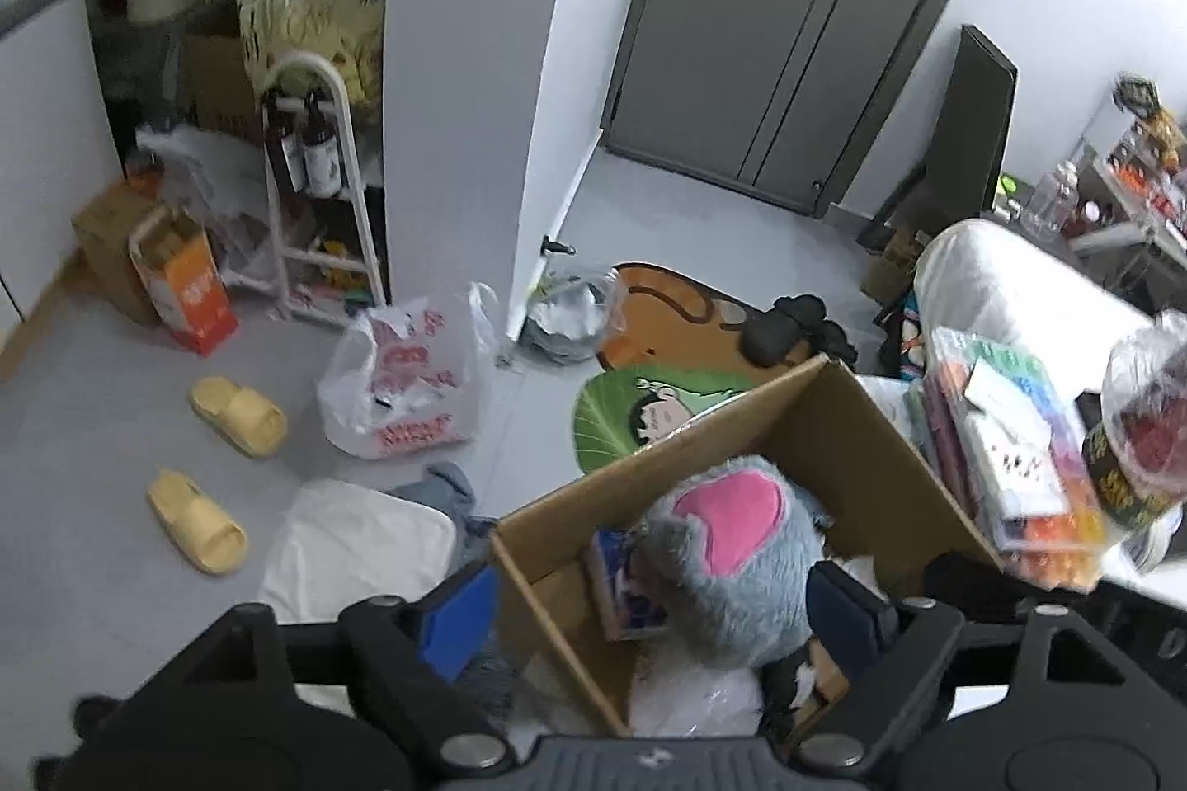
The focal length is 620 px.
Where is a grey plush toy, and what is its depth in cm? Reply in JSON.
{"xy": [726, 549], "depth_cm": 22.6}
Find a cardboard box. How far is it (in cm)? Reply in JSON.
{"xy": [171, 251], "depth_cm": 87.2}
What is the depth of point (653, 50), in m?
1.519
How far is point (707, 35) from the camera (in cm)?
145.4
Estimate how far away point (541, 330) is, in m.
1.220
